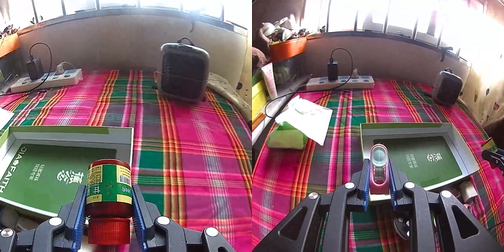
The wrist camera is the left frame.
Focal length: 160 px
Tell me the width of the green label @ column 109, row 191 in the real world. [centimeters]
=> 2.8 centimeters
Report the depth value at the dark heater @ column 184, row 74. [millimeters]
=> 297 millimeters
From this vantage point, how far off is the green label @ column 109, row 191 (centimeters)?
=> 9.5 centimeters
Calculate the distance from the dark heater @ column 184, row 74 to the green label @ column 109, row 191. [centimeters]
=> 31.9 centimeters
